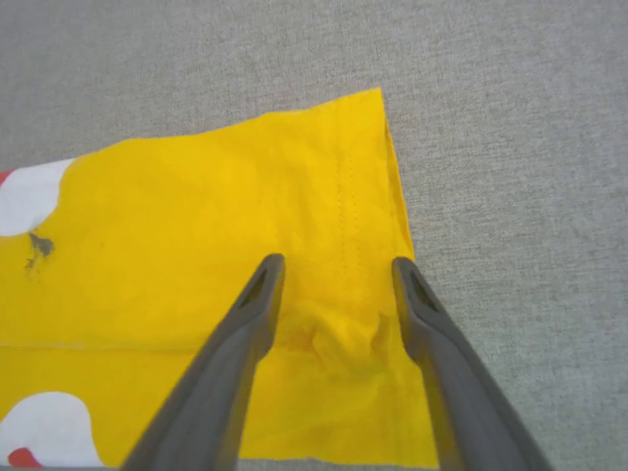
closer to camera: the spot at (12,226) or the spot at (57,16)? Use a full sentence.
In the comparison between the spot at (12,226) and the spot at (57,16), the closer to the camera is the spot at (12,226).
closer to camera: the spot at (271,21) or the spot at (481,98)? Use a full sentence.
In the comparison between the spot at (271,21) and the spot at (481,98), the closer to the camera is the spot at (481,98).
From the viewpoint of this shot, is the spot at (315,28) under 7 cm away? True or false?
false
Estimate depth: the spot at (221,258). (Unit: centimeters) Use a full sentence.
The z-distance from the camera to the spot at (221,258) is 13.3 cm.
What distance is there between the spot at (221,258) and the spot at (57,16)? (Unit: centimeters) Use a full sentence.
The straight-line distance between the spot at (221,258) and the spot at (57,16) is 19.6 cm.
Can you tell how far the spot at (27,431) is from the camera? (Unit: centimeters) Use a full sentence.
The camera sees the spot at (27,431) at a depth of 15.1 cm.
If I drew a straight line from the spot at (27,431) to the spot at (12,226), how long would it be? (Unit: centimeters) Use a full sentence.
The spot at (12,226) lies at a distance from the spot at (27,431) of about 9.9 cm.
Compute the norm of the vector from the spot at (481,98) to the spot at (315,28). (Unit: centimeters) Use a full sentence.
A string stretched from the spot at (481,98) to the spot at (315,28) would measure 7.9 cm.
